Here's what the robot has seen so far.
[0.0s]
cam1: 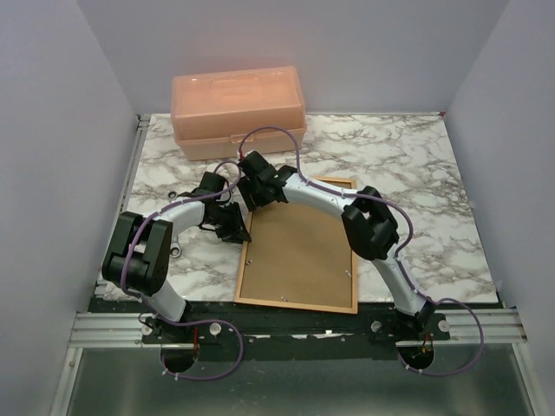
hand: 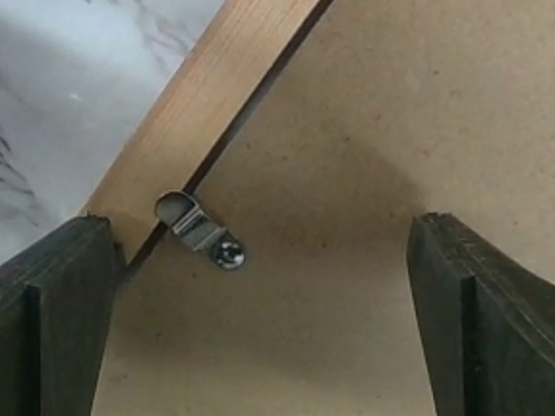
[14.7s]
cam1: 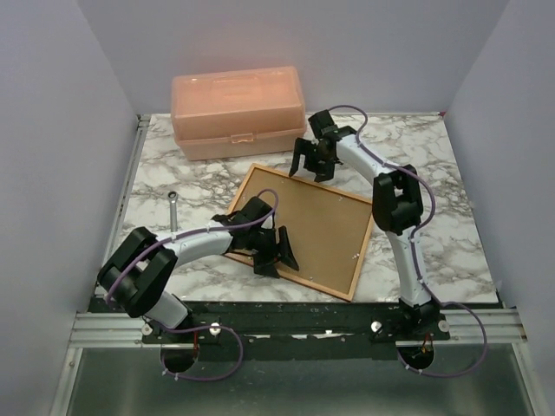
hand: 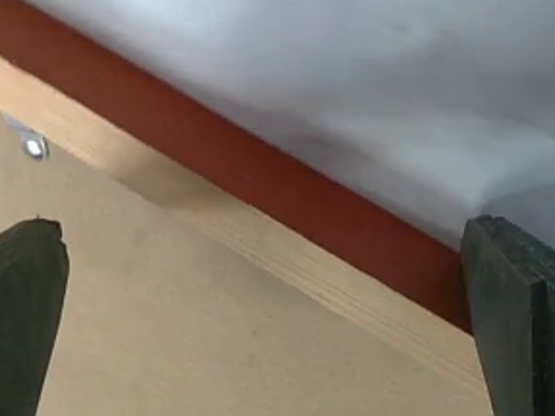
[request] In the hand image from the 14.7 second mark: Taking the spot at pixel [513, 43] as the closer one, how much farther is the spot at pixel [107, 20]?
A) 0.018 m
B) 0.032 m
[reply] B
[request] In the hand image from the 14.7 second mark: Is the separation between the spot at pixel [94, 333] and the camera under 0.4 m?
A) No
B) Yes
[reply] B
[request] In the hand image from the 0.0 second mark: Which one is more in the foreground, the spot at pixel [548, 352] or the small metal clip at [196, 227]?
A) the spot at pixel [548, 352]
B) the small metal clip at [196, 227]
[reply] A
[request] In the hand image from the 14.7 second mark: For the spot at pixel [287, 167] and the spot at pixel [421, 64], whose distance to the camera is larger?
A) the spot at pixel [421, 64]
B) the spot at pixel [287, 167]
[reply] B
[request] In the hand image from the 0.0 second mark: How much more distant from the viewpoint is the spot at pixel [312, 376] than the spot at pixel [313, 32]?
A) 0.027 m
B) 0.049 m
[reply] A
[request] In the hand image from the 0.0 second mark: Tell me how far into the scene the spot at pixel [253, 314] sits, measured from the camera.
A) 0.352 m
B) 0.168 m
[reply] B
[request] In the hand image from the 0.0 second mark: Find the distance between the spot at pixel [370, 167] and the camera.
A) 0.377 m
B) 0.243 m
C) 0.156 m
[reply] C
